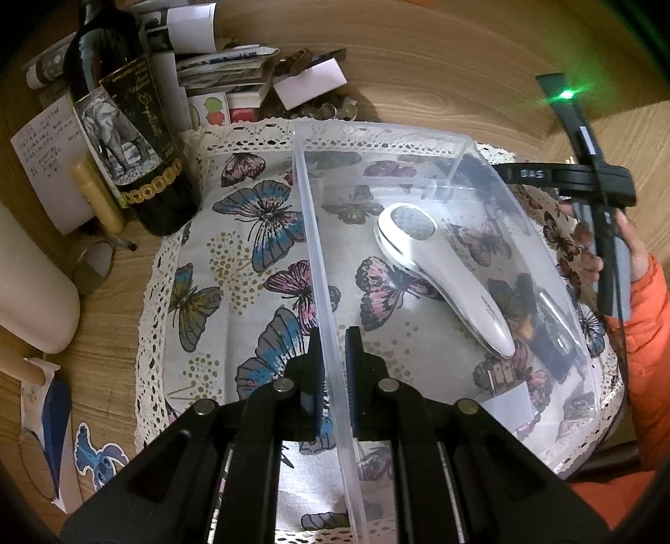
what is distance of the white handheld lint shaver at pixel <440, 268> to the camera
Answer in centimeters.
16.9 cm.
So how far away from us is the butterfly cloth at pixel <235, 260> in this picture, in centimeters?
Depth: 19.0 cm.
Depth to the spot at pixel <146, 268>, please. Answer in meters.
Depth: 0.191 m.
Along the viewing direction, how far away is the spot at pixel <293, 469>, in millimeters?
Maybe 117 mm.
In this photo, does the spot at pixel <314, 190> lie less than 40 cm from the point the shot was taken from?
yes
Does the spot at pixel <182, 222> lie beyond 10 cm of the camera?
yes
